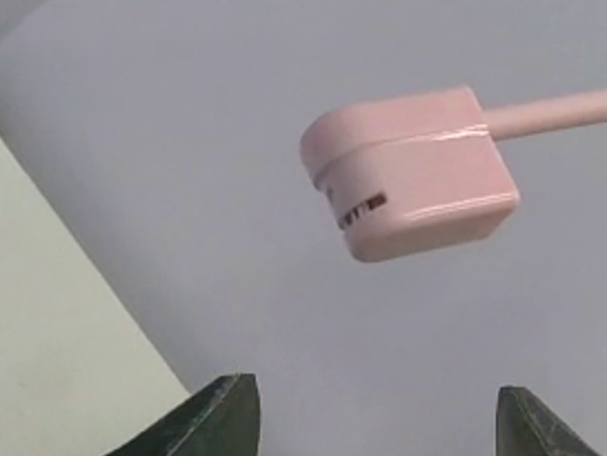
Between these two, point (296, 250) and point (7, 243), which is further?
point (296, 250)

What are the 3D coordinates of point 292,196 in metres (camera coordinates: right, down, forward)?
(-0.009, -0.029, 0.851)

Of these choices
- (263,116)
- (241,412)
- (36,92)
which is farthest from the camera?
(36,92)

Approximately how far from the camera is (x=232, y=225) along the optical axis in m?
0.87

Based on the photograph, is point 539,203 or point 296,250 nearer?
point 539,203

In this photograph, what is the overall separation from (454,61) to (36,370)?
0.44m

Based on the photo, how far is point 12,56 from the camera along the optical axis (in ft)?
2.94

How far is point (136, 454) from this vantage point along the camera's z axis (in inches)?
4.18

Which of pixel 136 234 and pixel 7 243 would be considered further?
pixel 136 234

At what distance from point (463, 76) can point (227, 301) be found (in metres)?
0.32

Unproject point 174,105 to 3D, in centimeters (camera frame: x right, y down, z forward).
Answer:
(-12.0, -11.5, 86.3)

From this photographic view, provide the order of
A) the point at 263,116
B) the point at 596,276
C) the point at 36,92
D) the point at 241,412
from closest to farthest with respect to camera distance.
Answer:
the point at 241,412 → the point at 596,276 → the point at 263,116 → the point at 36,92

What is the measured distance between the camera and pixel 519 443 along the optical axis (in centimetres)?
11.2

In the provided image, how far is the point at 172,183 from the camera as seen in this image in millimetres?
881

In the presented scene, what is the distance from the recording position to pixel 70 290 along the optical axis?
82.7 centimetres

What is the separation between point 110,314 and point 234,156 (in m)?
0.19

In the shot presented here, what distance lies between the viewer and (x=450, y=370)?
2.780ft

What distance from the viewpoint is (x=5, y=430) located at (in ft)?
2.19

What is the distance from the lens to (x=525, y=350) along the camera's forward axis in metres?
0.82

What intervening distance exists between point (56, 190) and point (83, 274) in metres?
0.11

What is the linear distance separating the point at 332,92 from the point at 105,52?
223mm

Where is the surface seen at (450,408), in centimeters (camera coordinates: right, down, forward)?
(14.7, 18.0, 85.6)

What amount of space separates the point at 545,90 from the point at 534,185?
0.281 feet
